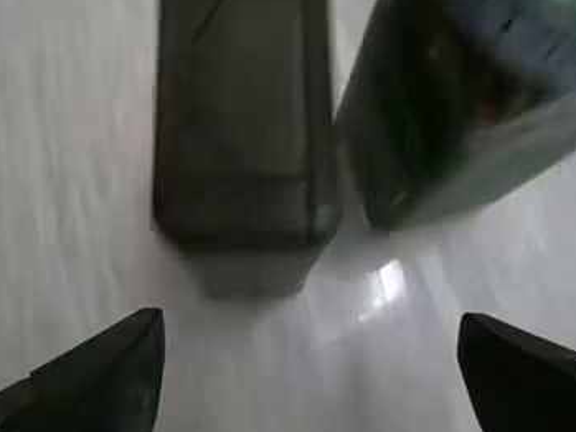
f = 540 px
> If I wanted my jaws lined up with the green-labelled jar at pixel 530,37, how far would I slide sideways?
Around 2.7cm right.
